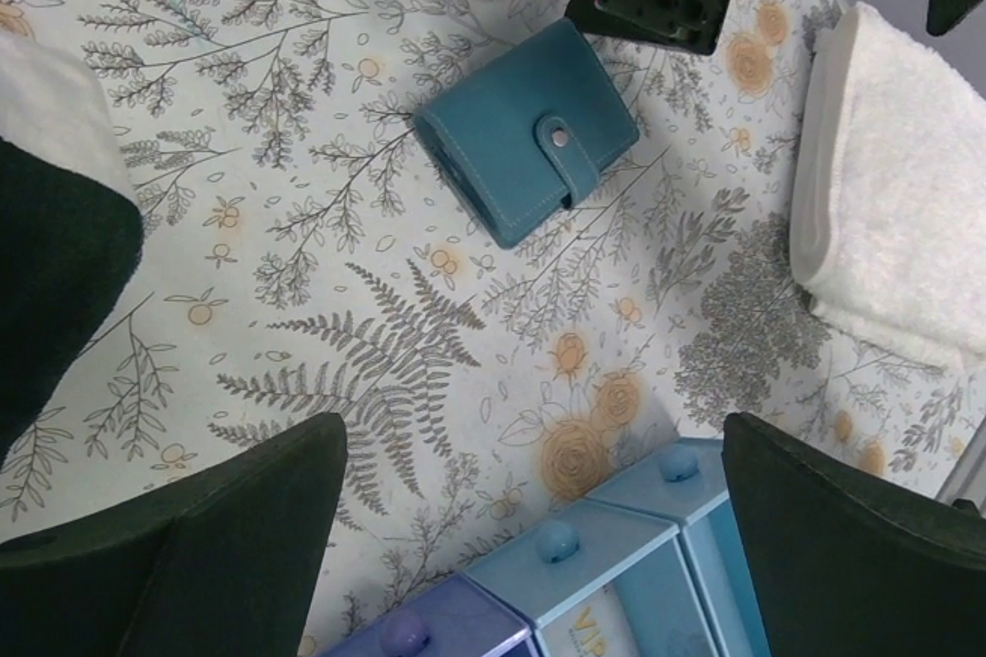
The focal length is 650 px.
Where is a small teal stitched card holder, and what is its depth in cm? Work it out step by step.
Position in the image: (526, 130)
Edges: (487, 65), (578, 202)
Span in pixels = √((578 − 487)² + (202 − 65)²) = 164 px
True span ≈ 7.8 cm
Depth = focal length × true span ÷ span in pixels = 650 × 7.8 ÷ 164 = 30.9 cm
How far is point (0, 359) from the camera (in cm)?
17.6
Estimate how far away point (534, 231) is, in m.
0.34
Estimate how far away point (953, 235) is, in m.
0.43
